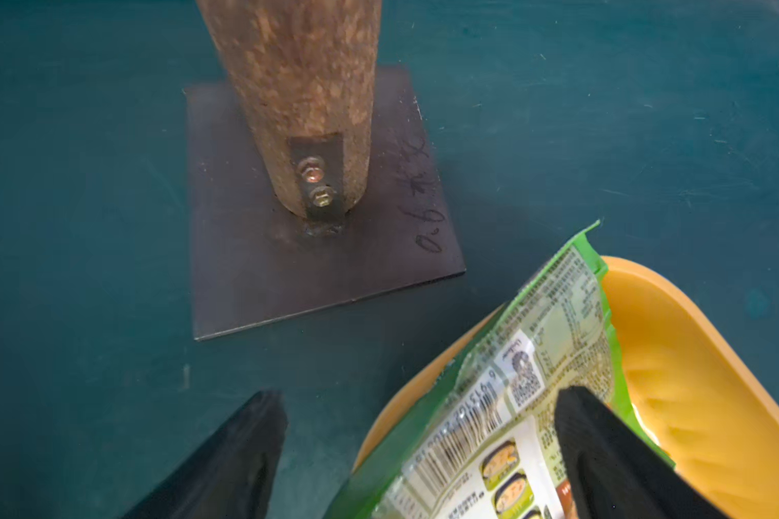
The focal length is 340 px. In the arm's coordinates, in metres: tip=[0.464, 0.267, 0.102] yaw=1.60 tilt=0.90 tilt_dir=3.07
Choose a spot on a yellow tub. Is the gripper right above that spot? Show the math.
Yellow tub: at (740, 453)
Going straight down, the gripper lands at: (393, 400)
Offset right in the image ≈ 0.152 m
Offset up in the image ≈ -0.017 m
Image right, in the arm's axes = (cos(yaw), sin(yaw)) = (cos(1.60), sin(1.60)) = (-0.029, 1.000)
Image up, in the arm's axes = (-sin(yaw), cos(yaw)) = (-1.000, -0.029)
Move = offset right * image right + offset up * image up = 0.152 * (-0.029, 1.000) + (-0.017) * (-1.000, -0.029) = (0.013, 0.152) m
Goal = tip + move = (0.464, 0.267) + (0.013, 0.152) = (0.477, 0.419) m
Length of the move = sqrt(0.013^2 + 0.152^2) = 0.153 m
Lined up (within 0.02 m)? 0.153 >= 0.02, so no
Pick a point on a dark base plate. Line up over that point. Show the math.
Dark base plate: at (268, 271)
Going straight down, the gripper lands at: (393, 400)
Offset right in the image ≈ -0.069 m
Offset up in the image ≈ 0.058 m
Image right, in the arm's axes = (cos(yaw), sin(yaw)) = (cos(1.60), sin(1.60)) = (-0.029, 1.000)
Image up, in the arm's axes = (-sin(yaw), cos(yaw)) = (-1.000, -0.029)
Move = offset right * image right + offset up * image up = -0.069 * (-0.029, 1.000) + 0.058 * (-1.000, -0.029) = (-0.056, -0.071) m
Goal = tip + move = (0.464, 0.267) + (-0.056, -0.071) = (0.408, 0.196) m
Length of the move = sqrt((-0.056)^2 + (-0.071)^2) = 0.090 m
Lined up already (within 0.02 m)? 0.090 >= 0.02, so no
